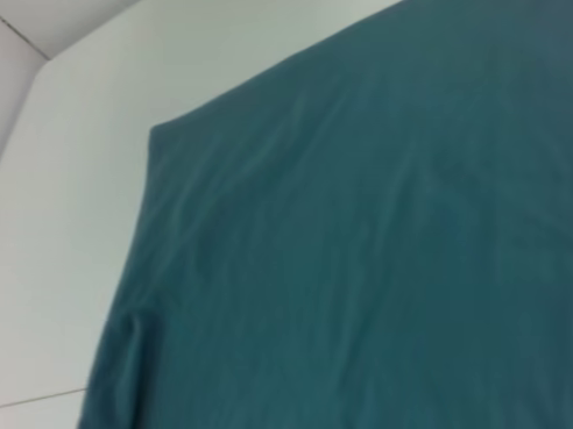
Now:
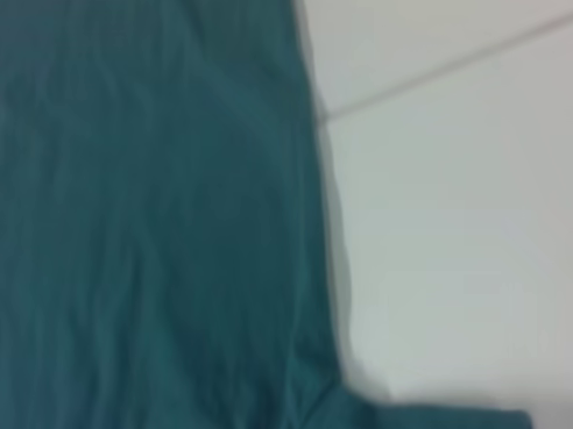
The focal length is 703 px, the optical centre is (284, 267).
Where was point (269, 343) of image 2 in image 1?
out of view
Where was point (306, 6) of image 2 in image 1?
out of view
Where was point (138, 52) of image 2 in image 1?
out of view
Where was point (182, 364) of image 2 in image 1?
out of view
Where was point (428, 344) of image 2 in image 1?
out of view
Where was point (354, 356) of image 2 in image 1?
out of view
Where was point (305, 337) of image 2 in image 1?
out of view
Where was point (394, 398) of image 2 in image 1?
out of view
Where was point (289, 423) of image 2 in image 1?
out of view
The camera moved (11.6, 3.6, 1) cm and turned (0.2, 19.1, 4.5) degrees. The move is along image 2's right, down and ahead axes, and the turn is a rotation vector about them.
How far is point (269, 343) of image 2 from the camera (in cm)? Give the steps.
In image 1: out of view, so can't triangulate
Depth by eye ≈ 30.8 cm
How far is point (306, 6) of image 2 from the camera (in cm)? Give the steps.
In image 1: out of view, so can't triangulate
Depth by eye ≈ 40.0 cm
